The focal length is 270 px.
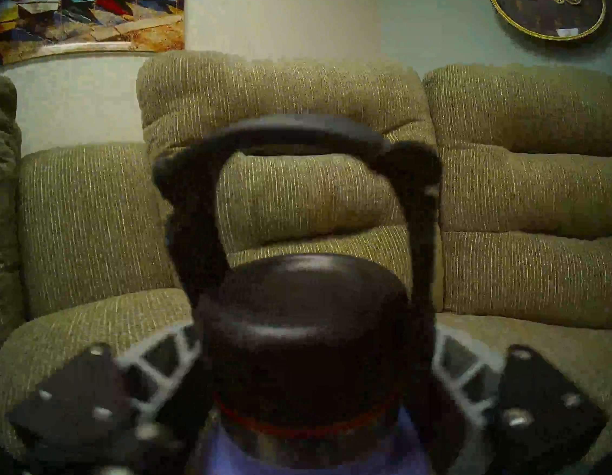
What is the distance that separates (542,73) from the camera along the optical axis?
20.50 inches

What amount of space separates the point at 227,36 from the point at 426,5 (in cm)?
106.4

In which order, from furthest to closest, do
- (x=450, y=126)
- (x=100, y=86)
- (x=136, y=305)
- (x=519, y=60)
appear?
(x=519, y=60) → (x=100, y=86) → (x=450, y=126) → (x=136, y=305)

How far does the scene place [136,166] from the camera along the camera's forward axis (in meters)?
0.561

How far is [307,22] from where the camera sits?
1.058m

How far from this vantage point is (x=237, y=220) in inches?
20.43

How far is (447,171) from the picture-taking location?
0.628 metres

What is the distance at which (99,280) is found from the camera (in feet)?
1.548

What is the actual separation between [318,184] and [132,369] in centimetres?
52.4

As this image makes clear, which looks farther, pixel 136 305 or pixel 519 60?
pixel 519 60

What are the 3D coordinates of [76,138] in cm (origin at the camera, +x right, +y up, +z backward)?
(-68.2, 29.5, -67.2)

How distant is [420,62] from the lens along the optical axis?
4.155 feet

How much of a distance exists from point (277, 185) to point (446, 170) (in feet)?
1.396

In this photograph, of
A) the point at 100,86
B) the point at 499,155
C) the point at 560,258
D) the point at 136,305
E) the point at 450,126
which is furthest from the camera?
the point at 100,86

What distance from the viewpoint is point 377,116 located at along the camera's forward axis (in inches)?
24.28

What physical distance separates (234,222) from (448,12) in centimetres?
148.3

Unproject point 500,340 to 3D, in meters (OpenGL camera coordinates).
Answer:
(0.372, -0.197, -0.451)

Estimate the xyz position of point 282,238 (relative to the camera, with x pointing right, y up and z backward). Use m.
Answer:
(-0.051, 0.000, -0.566)

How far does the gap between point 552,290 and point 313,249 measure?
53.1 cm

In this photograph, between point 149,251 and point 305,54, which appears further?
point 305,54

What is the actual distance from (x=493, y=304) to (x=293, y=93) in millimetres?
654

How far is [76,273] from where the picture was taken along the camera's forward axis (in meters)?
0.448

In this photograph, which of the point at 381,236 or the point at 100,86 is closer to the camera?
the point at 381,236
